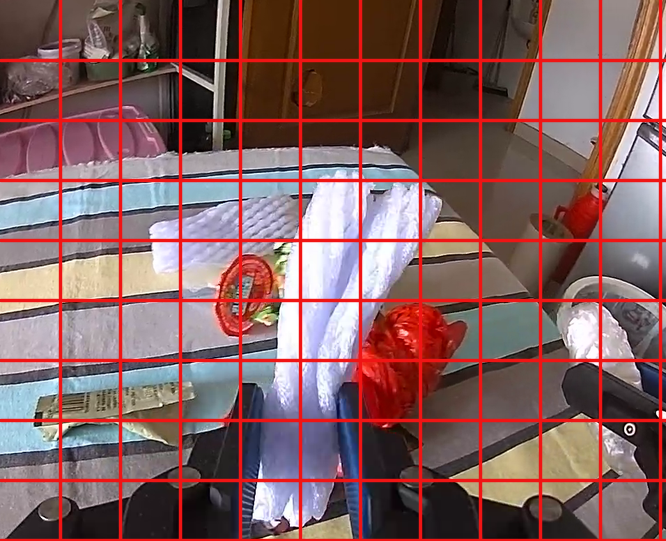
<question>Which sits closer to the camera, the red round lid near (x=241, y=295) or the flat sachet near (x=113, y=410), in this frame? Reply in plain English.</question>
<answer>The flat sachet is closer to the camera.</answer>
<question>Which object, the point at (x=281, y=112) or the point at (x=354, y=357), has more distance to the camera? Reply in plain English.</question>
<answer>The point at (x=281, y=112) is further.</answer>
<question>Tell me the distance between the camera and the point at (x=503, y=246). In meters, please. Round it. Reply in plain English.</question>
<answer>The camera is 1.36 metres from the point at (x=503, y=246).</answer>
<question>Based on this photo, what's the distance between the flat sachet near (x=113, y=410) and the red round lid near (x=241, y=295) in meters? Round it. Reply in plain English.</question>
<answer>I'd say 0.09 metres.</answer>
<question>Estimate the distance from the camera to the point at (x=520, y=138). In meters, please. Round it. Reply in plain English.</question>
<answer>Approximately 2.38 metres.</answer>
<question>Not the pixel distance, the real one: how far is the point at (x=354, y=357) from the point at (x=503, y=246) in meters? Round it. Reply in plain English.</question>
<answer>The distance is about 1.37 metres.</answer>
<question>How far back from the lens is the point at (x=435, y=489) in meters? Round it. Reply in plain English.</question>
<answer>About 0.07 metres.</answer>
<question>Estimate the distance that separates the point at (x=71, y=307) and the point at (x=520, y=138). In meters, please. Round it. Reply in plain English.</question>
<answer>Best guess: 2.66 metres.</answer>
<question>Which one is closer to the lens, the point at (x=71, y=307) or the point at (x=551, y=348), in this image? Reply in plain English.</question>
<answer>The point at (x=71, y=307).</answer>
